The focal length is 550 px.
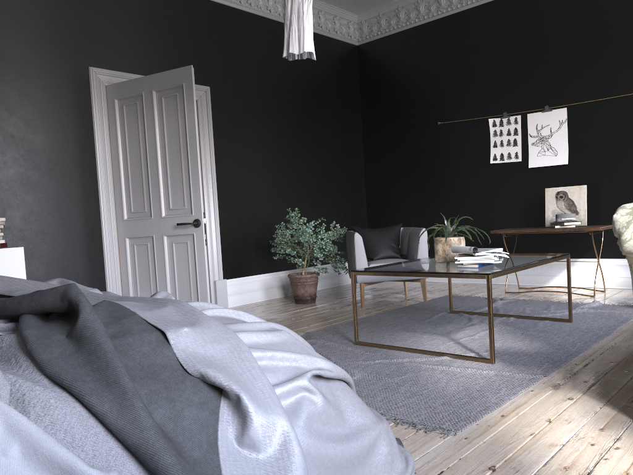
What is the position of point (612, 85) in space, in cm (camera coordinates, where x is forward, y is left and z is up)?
(595, -321, 177)

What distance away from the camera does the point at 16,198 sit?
4.72 meters

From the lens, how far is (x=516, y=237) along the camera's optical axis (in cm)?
643

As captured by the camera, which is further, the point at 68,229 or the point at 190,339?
the point at 68,229

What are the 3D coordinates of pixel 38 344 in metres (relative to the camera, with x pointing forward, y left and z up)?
(1.35, 0.69, -0.24)

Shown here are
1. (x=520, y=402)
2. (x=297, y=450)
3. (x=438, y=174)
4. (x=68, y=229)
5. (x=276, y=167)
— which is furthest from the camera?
(x=438, y=174)

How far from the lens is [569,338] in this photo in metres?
3.91

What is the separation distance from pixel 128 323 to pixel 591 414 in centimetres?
208

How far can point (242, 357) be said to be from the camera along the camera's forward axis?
58.8 inches

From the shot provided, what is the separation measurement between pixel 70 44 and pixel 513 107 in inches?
195

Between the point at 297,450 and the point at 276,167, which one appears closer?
the point at 297,450

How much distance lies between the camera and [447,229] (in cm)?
418

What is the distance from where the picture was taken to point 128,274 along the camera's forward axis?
536 centimetres

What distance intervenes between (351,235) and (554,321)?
7.46 feet

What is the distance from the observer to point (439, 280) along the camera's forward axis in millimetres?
7533

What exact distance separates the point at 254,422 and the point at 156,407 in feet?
0.77

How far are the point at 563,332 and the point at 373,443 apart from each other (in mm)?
2960

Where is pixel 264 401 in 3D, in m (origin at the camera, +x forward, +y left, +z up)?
(1.39, 0.13, -0.39)

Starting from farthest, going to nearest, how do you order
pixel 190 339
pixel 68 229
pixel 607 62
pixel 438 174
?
1. pixel 438 174
2. pixel 607 62
3. pixel 68 229
4. pixel 190 339

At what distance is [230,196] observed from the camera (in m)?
6.43

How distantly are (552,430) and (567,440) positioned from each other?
0.11 m

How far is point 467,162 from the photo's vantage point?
7171mm

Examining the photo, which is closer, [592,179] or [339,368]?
[339,368]
